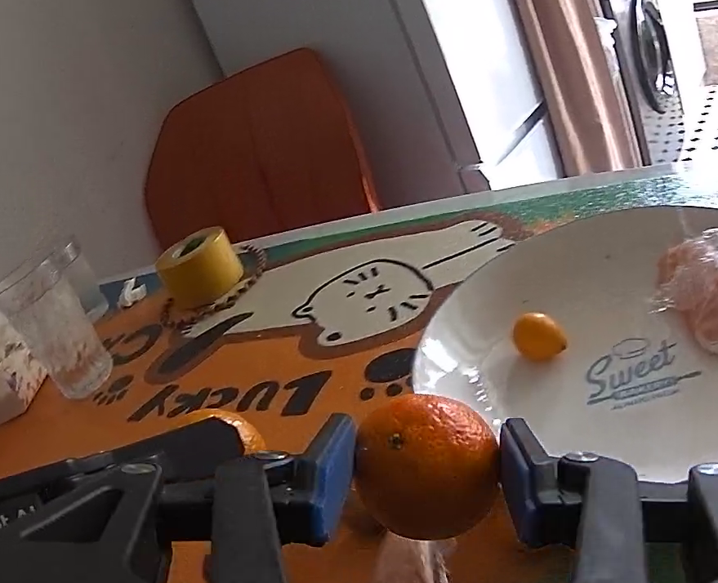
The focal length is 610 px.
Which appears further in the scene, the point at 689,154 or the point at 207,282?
the point at 689,154

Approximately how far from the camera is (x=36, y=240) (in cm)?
98.9

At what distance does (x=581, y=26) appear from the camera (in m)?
1.22

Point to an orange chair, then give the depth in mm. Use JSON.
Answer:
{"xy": [259, 152], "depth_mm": 1110}

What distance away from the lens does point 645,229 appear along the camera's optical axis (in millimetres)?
322

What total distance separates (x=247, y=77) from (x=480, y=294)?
922 mm

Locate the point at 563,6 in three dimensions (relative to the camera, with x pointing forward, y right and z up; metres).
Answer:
(1.137, 0.419, 0.607)

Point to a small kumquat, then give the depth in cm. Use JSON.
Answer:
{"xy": [538, 336], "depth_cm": 29.9}

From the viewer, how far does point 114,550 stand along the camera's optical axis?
0.225 ft

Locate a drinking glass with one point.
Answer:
[55,327]

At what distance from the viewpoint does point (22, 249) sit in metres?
0.97

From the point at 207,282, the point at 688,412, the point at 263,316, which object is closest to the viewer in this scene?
the point at 688,412

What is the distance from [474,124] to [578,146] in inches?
14.40

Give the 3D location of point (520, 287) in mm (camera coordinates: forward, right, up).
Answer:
(338, 92, 3)

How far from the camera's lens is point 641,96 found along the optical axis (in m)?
1.62

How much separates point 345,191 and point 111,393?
61.0 cm

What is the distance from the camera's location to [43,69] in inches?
38.31

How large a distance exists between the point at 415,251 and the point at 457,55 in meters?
0.62

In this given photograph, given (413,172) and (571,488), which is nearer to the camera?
(571,488)

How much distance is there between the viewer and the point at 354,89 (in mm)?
1070
